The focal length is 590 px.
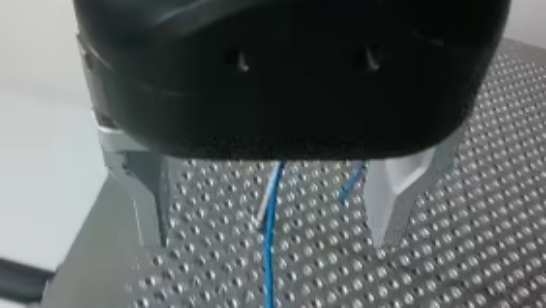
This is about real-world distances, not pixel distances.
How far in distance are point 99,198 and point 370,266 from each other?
22.3 centimetres

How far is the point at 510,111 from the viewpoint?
0.74 metres

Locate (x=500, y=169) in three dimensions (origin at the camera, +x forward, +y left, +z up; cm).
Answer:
(63.6, -23.5, -1.7)

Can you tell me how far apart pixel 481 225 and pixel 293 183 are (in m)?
0.18

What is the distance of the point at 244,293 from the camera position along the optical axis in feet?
1.39

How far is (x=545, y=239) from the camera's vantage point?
22.12 inches

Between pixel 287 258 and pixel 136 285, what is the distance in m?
0.12

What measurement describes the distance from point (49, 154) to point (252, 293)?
48.45 inches

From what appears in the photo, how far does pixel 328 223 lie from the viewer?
50.2 cm

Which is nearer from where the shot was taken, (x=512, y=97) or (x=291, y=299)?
(x=291, y=299)

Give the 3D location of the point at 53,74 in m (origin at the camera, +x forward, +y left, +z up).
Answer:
(1.649, 0.623, 0.226)

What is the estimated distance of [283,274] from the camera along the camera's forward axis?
0.45 m

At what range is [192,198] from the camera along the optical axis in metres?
0.48

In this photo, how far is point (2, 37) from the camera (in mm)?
1590

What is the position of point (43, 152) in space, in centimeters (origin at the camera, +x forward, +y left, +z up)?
(151.1, 60.2, 0.6)

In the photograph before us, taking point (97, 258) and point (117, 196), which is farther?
point (117, 196)

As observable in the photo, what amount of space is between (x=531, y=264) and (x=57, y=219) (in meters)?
1.10

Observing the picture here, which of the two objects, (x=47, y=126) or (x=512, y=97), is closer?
(x=512, y=97)

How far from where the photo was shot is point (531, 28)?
1.11 m

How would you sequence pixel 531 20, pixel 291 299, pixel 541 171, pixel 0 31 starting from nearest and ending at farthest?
pixel 291 299
pixel 541 171
pixel 531 20
pixel 0 31

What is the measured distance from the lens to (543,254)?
1.781ft

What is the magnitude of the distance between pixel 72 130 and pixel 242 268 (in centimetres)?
129.1

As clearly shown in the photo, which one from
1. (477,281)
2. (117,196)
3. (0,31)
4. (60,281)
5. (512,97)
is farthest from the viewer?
(0,31)
